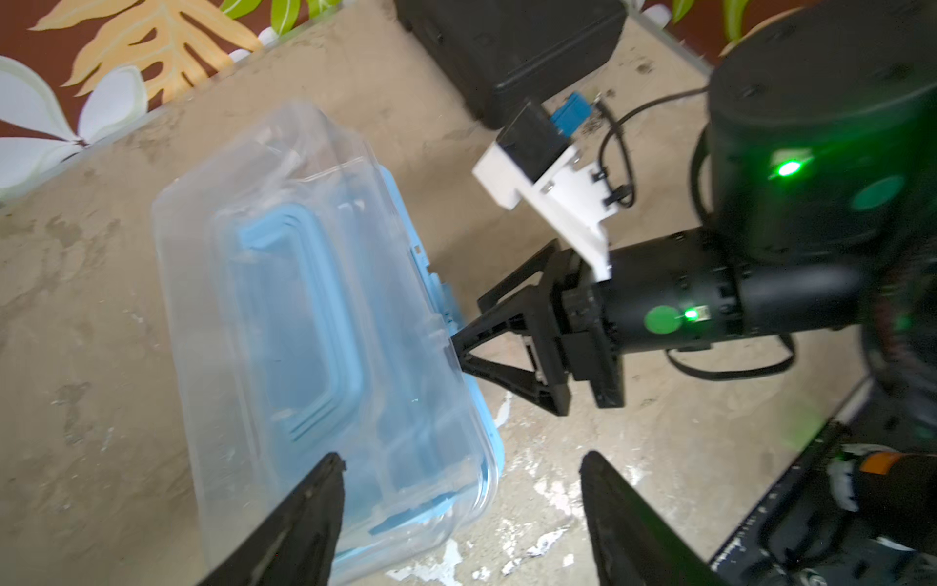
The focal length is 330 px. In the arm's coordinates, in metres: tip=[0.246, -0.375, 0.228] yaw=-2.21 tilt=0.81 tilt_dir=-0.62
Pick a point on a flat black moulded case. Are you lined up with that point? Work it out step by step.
Flat black moulded case: pixel (507, 50)
Going straight down, the gripper lands at: (471, 431)
Gap right in the picture: about 0.041 m
Gap up in the picture: about 0.352 m
Picture right, in the arm's axes = (cos(yaw), sin(yaw)) = (cos(-2.21), sin(-2.21)) = (-0.597, -0.803)
Picture up, in the arm's axes = (-sin(yaw), cos(yaw)) = (0.803, -0.597)
Move = gap right * picture right + gap up * picture up = 0.041 * (-0.597, -0.803) + 0.352 * (0.803, -0.597) = (0.258, -0.243) m
Target = tip + move = (0.246, -0.375) + (0.258, -0.243) = (0.504, -0.618) m
Length of the move = sqrt(0.258^2 + (-0.243)^2) = 0.354 m
Lined up (within 0.02 m)? 0.354 >= 0.02, so no
